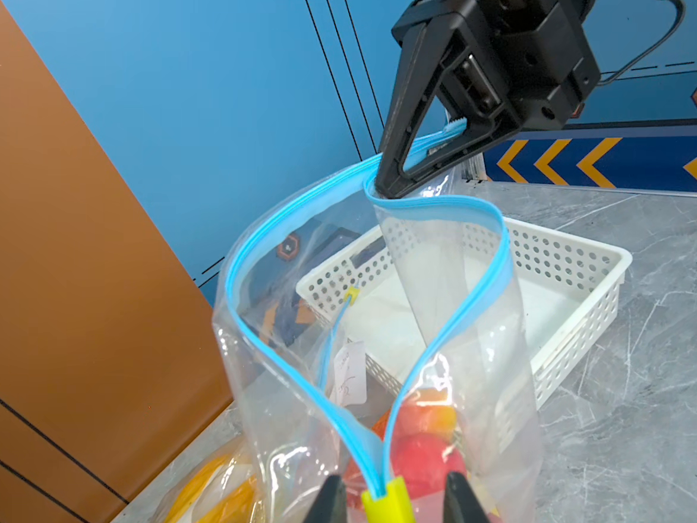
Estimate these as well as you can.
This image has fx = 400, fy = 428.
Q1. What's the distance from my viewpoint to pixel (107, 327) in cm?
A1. roughly 48.0 cm

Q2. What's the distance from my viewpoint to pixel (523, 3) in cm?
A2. roughly 16.5 cm

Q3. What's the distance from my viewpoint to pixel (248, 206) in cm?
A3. roughly 56.9 cm

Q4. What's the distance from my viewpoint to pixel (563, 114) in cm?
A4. roughly 18.2 cm

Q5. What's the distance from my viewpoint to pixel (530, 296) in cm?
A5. roughly 49.1 cm

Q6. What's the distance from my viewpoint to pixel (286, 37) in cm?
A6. roughly 56.6 cm

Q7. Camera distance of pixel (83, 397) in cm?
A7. roughly 47.6 cm

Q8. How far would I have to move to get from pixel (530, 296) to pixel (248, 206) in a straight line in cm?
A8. roughly 39.3 cm

